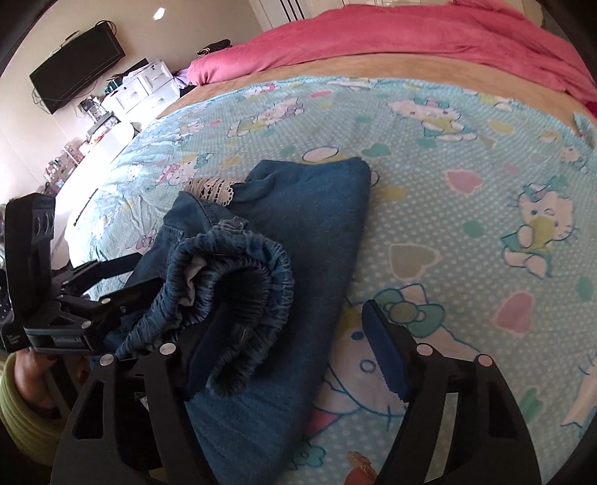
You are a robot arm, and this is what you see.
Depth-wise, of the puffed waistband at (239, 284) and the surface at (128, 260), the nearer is the puffed waistband at (239, 284).
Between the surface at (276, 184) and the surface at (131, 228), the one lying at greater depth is the surface at (131, 228).
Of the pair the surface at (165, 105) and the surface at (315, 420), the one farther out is the surface at (165, 105).
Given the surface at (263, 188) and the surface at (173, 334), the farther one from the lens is the surface at (263, 188).
